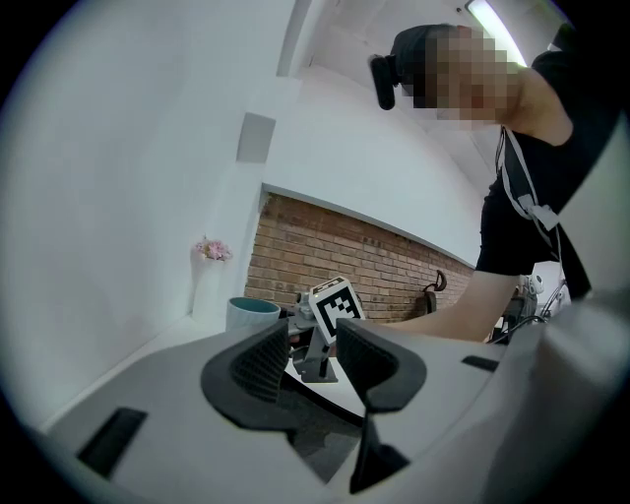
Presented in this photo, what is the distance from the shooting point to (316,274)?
86.1 centimetres

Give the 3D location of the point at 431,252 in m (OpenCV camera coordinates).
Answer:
(1.162, 0.006, 1.261)

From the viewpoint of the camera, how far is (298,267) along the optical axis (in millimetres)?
830

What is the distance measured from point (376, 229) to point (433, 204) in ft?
2.375

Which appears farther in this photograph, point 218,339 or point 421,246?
point 421,246

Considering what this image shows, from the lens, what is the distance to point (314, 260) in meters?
0.863

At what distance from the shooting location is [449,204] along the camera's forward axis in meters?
1.276

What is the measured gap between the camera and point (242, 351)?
2.46 inches

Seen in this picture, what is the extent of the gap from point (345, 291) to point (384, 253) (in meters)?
0.968

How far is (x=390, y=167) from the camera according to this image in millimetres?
975

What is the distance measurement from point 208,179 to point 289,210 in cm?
47.4

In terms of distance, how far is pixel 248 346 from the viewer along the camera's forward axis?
68 mm

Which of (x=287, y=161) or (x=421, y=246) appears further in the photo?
(x=421, y=246)

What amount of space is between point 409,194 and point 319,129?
82.8 centimetres

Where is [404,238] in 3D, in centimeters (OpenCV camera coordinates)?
(74.4, -11.0, 113.1)

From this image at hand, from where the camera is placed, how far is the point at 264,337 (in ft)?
0.266

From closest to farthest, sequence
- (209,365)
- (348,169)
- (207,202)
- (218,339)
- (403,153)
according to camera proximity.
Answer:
(209,365) < (218,339) < (207,202) < (348,169) < (403,153)
